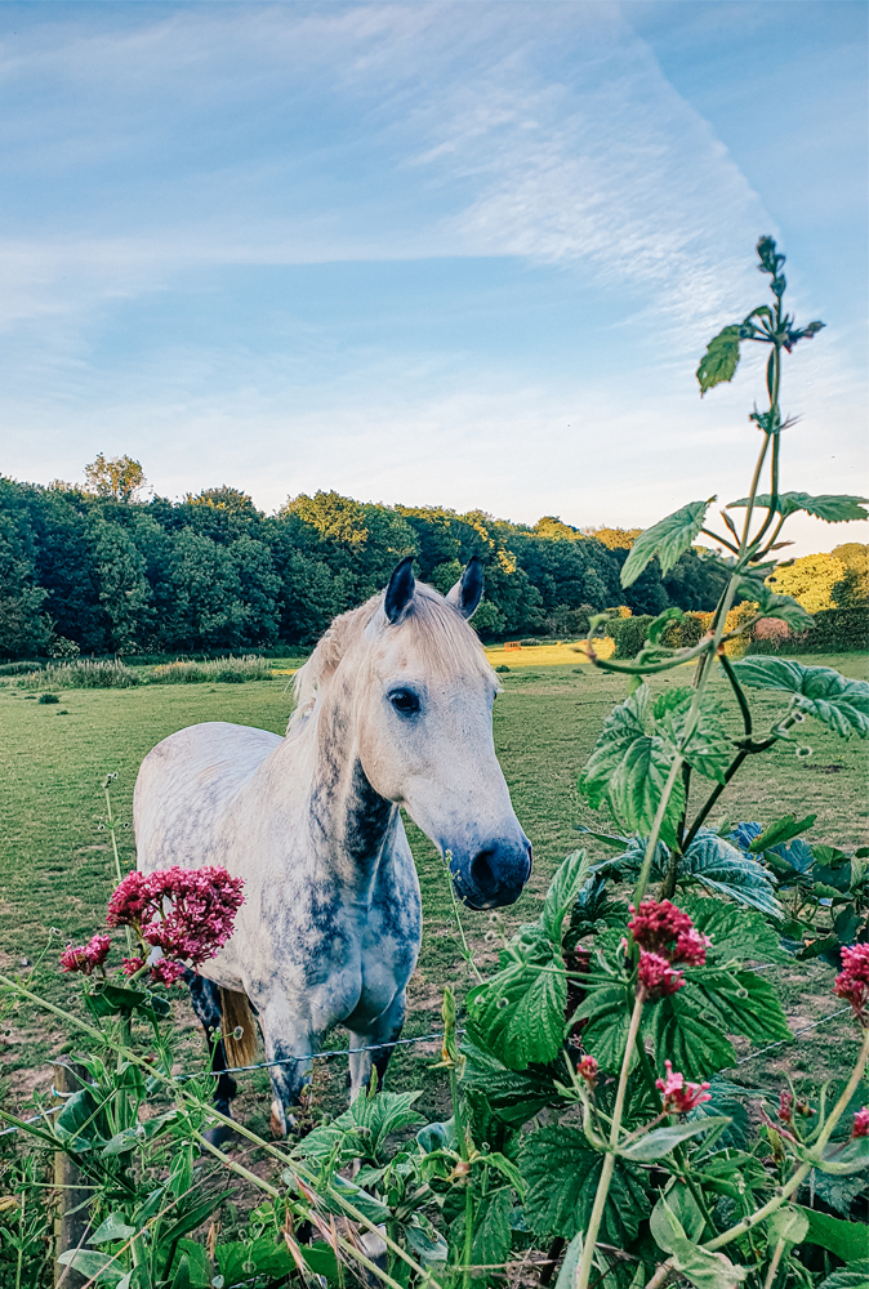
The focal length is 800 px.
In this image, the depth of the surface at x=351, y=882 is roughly 1.92 meters.
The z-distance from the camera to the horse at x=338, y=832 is 1.90 meters.
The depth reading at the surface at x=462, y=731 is 1.65 meters.
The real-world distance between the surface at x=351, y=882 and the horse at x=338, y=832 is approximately 0.13 meters.
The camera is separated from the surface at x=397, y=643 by 1.72 meters.
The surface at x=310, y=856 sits 1.95 meters from the camera.
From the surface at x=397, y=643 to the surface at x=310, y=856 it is 0.61 meters.
